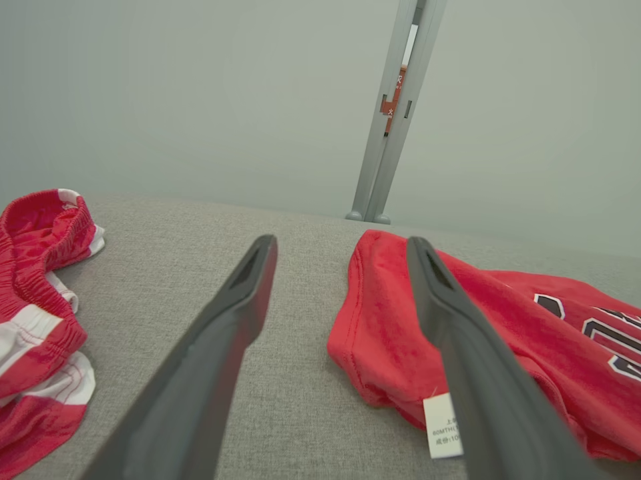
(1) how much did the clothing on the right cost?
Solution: i can't tell its price from the photo.
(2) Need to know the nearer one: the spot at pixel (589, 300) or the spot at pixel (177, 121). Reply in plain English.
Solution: Out of the spot at pixel (589, 300) and the spot at pixel (177, 121), closest to the camera is the spot at pixel (589, 300).
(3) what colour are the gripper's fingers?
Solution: they're dark grey.
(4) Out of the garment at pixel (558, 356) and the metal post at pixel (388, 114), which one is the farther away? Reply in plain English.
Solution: Of the garment at pixel (558, 356) and the metal post at pixel (388, 114), the one with the larger depth is the metal post.
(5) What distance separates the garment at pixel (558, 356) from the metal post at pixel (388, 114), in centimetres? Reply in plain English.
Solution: The distance of the garment at pixel (558, 356) from the metal post at pixel (388, 114) is about 55.2 cm.
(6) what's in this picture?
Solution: two crumpled pieces of red and white clothing lie on a grey fabric surface, with a gripper's two dark fingers in front and a metal post against a pale wall behind.
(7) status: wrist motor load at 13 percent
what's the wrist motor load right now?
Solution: 13 percent
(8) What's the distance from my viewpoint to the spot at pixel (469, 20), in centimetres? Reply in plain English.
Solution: The spot at pixel (469, 20) lies at roughly 56.4 cm from the camera.
